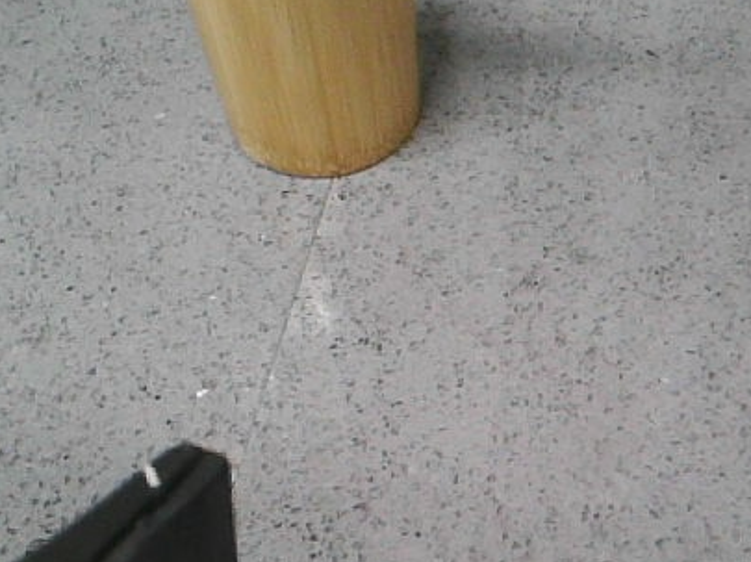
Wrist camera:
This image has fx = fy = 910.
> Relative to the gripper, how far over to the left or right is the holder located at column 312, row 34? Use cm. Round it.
left 6
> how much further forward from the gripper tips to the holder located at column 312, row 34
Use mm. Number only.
213
